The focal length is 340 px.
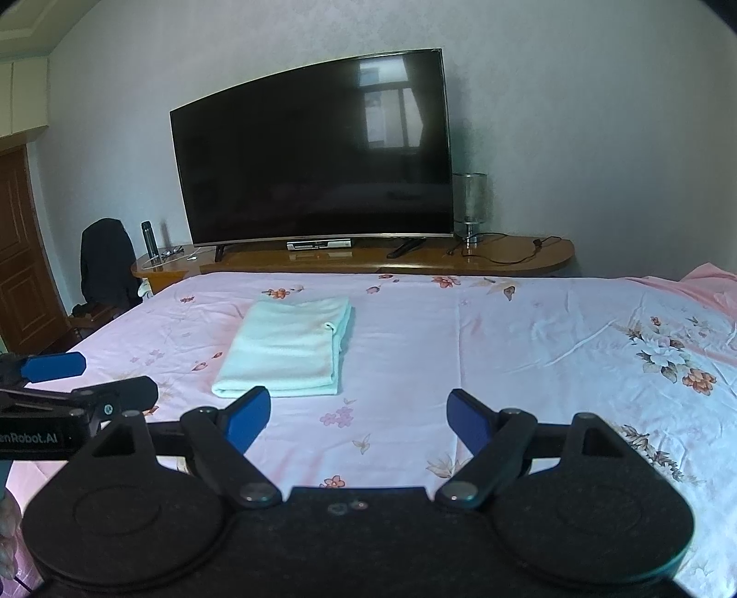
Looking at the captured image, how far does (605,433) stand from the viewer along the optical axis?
0.069m

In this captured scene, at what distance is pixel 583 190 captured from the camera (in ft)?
3.767

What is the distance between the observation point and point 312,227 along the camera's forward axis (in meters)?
1.314

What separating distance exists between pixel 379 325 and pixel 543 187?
107.1 centimetres

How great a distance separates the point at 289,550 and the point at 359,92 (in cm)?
125.5

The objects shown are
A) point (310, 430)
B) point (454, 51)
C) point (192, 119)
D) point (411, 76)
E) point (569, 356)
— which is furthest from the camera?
point (192, 119)

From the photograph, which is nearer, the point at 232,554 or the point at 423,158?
the point at 232,554

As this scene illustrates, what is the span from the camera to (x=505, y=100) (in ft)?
3.569

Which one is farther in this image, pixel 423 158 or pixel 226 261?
pixel 226 261

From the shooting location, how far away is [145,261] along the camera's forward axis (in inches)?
65.11

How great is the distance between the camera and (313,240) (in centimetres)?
134.5

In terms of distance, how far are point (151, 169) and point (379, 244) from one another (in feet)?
4.873

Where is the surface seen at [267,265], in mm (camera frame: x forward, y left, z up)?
(1286, 358, 180)

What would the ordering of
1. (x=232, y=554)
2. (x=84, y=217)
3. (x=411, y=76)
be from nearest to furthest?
(x=232, y=554) < (x=411, y=76) < (x=84, y=217)

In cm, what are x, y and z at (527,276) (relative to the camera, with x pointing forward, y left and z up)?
(101.6, -53.9, 11.7)

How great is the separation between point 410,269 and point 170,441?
42.05 inches

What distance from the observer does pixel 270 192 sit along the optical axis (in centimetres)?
128.4

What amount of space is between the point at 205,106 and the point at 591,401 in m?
1.581

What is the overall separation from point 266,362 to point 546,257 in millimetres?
1012

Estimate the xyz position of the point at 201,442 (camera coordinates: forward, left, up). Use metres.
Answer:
(0.071, 0.038, -0.031)

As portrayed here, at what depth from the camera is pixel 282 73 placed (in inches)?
40.40

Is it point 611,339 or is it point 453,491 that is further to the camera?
point 611,339

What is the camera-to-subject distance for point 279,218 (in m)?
1.328
